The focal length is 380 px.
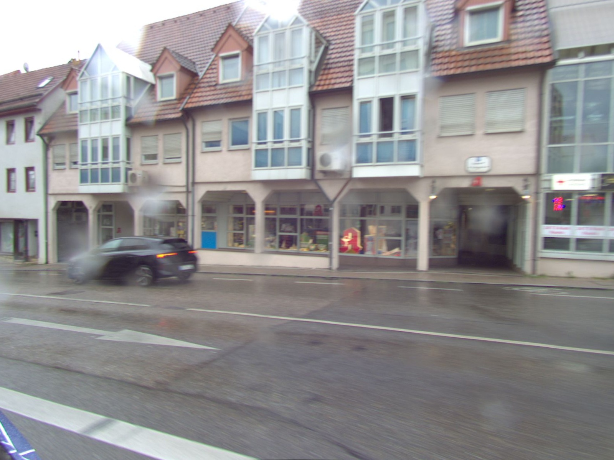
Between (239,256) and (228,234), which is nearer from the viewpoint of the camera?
(239,256)

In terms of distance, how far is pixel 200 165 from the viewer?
1649cm

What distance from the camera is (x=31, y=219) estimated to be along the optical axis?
2148 cm

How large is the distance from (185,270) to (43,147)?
54.7ft

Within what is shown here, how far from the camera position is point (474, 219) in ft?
86.7

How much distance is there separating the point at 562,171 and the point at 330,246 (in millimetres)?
8767

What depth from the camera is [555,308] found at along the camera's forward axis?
38.1ft

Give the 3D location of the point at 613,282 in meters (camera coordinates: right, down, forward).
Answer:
(8.82, 1.47, 11.23)

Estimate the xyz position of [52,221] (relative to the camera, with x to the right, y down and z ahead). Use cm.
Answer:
(-1404, -45, 2086)

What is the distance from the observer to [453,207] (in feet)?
59.7

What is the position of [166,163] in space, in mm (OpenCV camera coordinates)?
(-6409, -2982, 17356)

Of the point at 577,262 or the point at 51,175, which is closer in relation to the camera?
the point at 577,262

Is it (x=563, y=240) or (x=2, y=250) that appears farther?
(x=2, y=250)

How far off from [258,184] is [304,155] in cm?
258

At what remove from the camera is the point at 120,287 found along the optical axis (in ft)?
35.6

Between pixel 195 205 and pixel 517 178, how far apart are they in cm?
1242

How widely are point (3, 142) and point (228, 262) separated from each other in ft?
56.8

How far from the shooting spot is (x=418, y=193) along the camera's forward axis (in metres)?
13.1

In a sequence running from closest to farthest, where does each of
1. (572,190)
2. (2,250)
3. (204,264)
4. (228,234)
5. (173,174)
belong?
(204,264), (572,190), (173,174), (228,234), (2,250)

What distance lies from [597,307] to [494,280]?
318cm

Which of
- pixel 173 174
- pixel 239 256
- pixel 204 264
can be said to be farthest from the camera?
pixel 173 174

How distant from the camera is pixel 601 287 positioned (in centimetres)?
1132

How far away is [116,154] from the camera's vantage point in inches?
700
